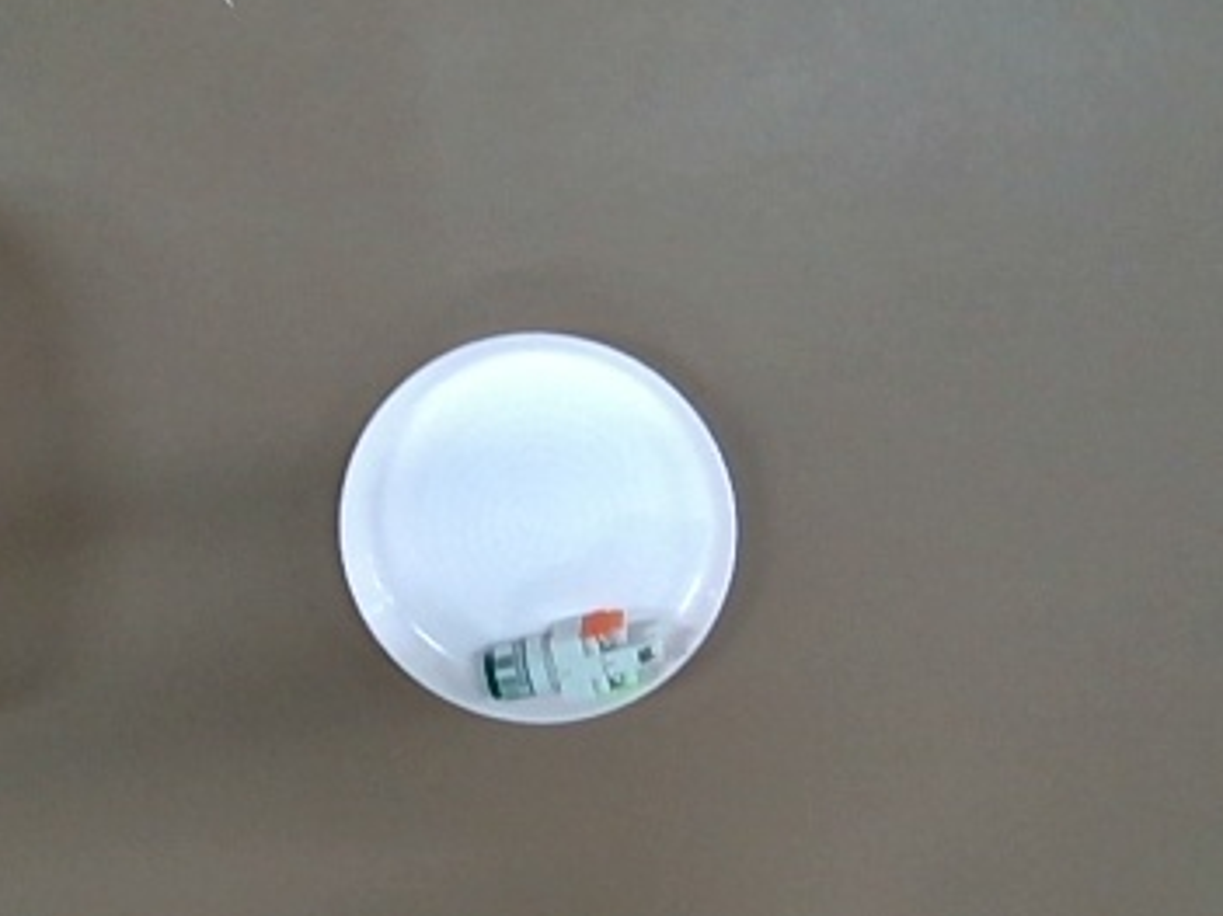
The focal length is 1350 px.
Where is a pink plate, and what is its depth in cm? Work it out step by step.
Position in the image: (538, 520)
Opposite edges: (398, 389), (678, 669)
Size in the image = sqrt((678 - 398)^2 + (669 - 389)^2) = 396 px
True size ≈ 18.3 cm
Depth = focal length * true size / size in the image = 1350 * 18.3 / 396 = 62.4 cm
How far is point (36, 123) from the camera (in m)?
0.62
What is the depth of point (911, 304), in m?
0.61
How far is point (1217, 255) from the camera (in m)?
0.60
